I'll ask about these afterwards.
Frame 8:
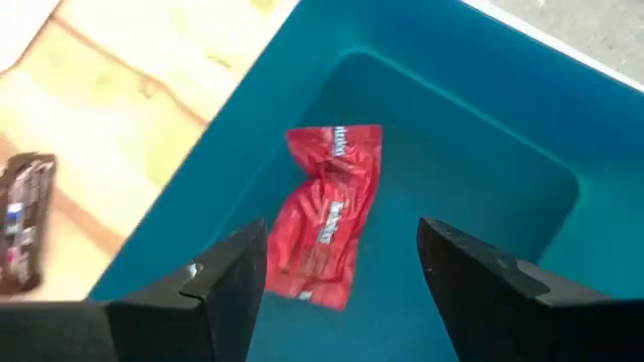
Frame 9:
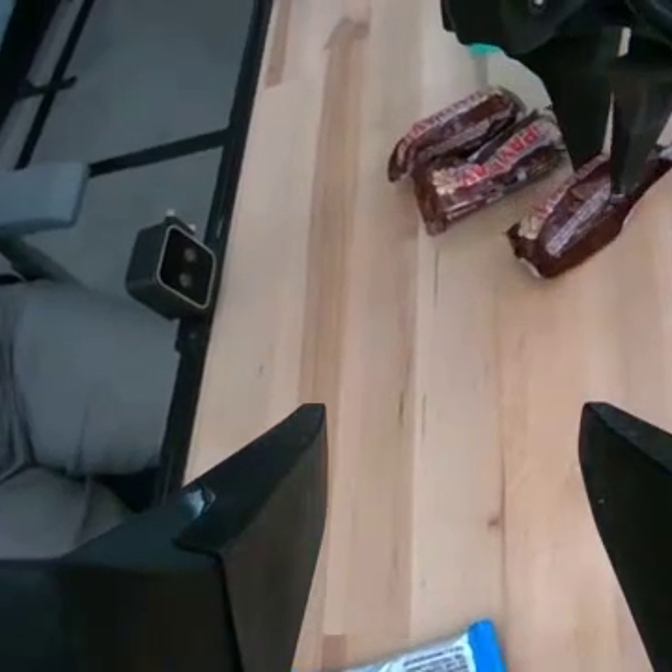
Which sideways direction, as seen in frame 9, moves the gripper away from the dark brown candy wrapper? left
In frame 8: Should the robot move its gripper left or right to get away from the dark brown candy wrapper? right
